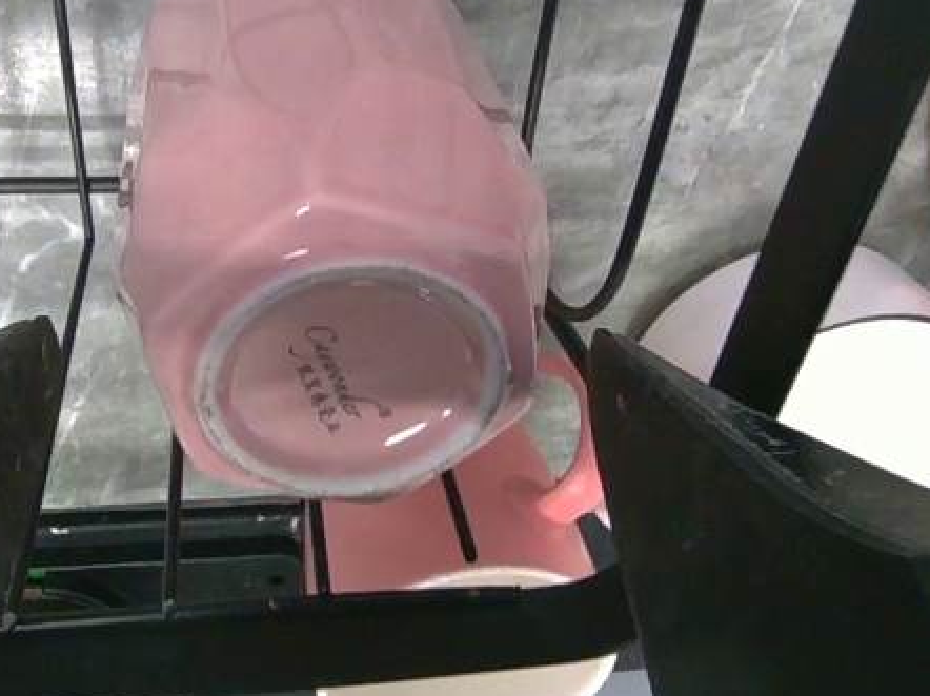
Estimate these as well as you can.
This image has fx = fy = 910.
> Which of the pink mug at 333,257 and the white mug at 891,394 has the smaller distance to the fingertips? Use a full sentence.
Looking at the pink mug at 333,257 and the white mug at 891,394, the one closer to the robot's fingers is the pink mug.
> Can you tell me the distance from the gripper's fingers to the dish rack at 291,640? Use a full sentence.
The Euclidean distance from the gripper fingertips to the dish rack is 1.9 inches.
